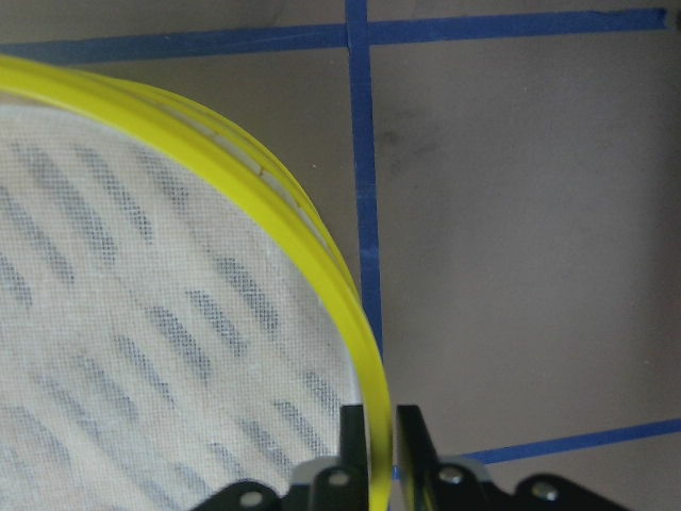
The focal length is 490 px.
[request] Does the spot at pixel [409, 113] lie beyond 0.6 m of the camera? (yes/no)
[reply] No
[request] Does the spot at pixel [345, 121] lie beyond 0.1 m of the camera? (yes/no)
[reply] Yes
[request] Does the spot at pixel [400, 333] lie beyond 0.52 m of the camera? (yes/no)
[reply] No
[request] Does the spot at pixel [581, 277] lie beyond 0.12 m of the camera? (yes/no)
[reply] Yes
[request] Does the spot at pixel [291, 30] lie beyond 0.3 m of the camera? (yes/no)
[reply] No
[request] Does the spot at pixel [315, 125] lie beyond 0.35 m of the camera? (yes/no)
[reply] No
